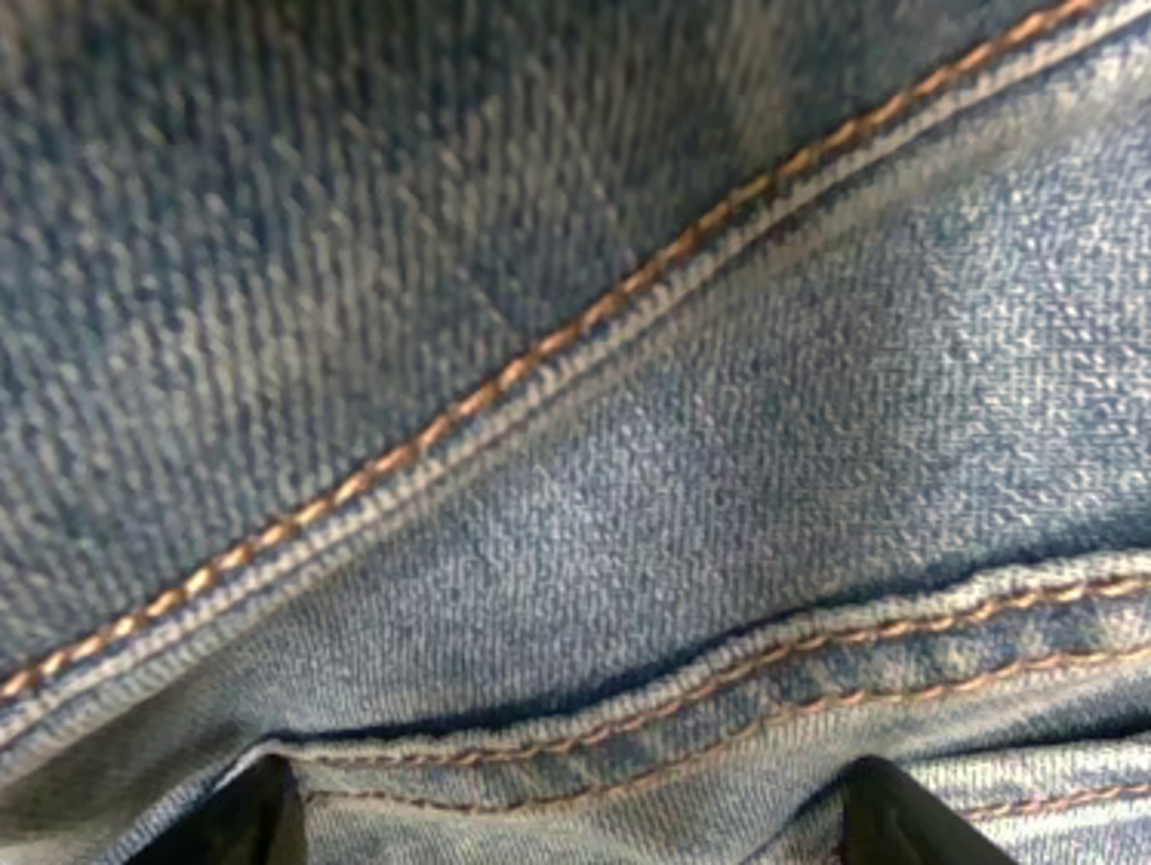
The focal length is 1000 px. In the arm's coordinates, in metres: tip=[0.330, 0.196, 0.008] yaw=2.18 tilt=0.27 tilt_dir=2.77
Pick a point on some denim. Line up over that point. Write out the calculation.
Denim: pixel (220, 410)
Spot straight below the gripper: (571, 809)
Offset right in the picture ≈ -0.027 m
Offset up in the picture ≈ 0.043 m
Picture right, in the arm's axes = (cos(yaw), sin(yaw)) = (cos(2.18), sin(2.18)) = (-0.572, 0.820)
Picture up, in the arm's axes = (-sin(yaw), cos(yaw)) = (-0.820, -0.572)
Move = offset right · picture right + offset up · picture up = -0.027 · (-0.572, 0.820) + 0.043 · (-0.820, -0.572) = (-0.020, -0.047) m
Target = tip + move = (0.330, 0.196) + (-0.020, -0.047) = (0.310, 0.149) m
Distance to move = √((-0.020)² + (-0.047)²) = 0.051 m
Lined up to begin with (within 0.02 m)? 0.051 ≥ 0.02, so no
